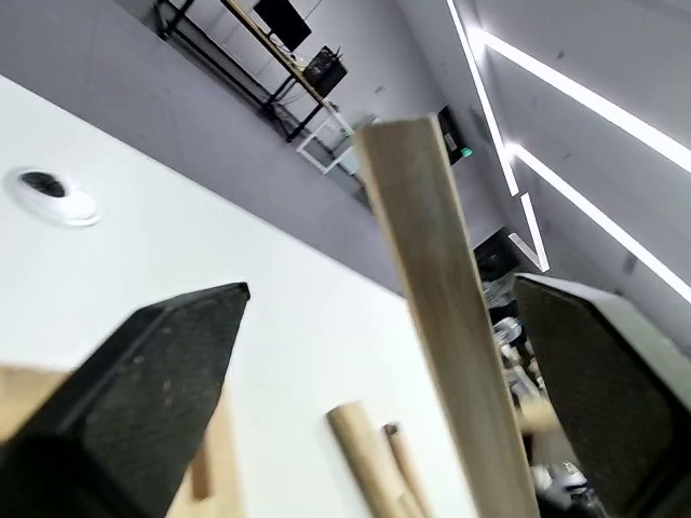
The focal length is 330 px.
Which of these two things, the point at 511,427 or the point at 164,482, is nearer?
the point at 164,482

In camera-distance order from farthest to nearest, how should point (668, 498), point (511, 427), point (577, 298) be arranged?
point (511, 427), point (577, 298), point (668, 498)

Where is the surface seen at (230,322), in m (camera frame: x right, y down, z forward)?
(-0.033, 0.012, 0.086)

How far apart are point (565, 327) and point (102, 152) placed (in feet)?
1.518

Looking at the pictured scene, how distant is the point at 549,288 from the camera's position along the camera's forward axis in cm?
8.0

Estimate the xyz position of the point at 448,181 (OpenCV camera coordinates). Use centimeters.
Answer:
(3.0, -3.1, 10.6)

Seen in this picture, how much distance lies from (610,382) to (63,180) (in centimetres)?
40.6

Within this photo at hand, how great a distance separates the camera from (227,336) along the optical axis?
0.277 feet

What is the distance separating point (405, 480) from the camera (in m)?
0.394

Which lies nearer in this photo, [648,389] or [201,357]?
[648,389]

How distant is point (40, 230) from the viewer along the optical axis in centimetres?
25.0

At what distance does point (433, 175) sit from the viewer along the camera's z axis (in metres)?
0.104

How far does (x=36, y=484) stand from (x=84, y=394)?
0.041ft

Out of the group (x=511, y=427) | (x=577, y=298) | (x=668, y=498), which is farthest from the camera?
(x=511, y=427)

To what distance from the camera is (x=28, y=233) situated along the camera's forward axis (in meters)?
0.240

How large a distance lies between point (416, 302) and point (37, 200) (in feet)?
1.073

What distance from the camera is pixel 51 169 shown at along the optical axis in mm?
292

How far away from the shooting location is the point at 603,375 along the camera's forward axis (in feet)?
0.201

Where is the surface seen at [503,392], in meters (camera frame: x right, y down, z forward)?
(0.053, 0.041, 0.118)

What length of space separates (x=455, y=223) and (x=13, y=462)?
0.358 ft

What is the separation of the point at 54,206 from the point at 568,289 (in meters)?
0.365

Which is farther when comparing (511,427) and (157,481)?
(511,427)

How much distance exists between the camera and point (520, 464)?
0.123 m
